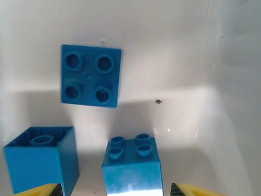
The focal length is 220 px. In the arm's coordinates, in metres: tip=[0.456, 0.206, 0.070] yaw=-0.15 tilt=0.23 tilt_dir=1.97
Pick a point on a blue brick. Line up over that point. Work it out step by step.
Blue brick: at (134, 178)
Where the gripper would land: (121, 168)
Error right in the image ≈ 0.006 m
Error up in the image ≈ -0.006 m
Image right, in the arm's axes = (cos(yaw), sin(yaw)) = (cos(-0.15), sin(-0.15)) = (0.989, -0.149)
Image up, in the arm's axes = (-sin(yaw), cos(yaw)) = (0.149, 0.989)
Move = error right × image right + error up × image up = 0.006 × (0.989, -0.149) + (-0.006) × (0.149, 0.989) = (0.005, -0.007) m
Target = tip + move = (0.456, 0.206) + (0.005, -0.007) = (0.461, 0.199) m
Length of the move = √(0.005² + (-0.007)²) = 0.009 m
Lined up before the move (within 0.02 m)? 0.009 < 0.02, so yes
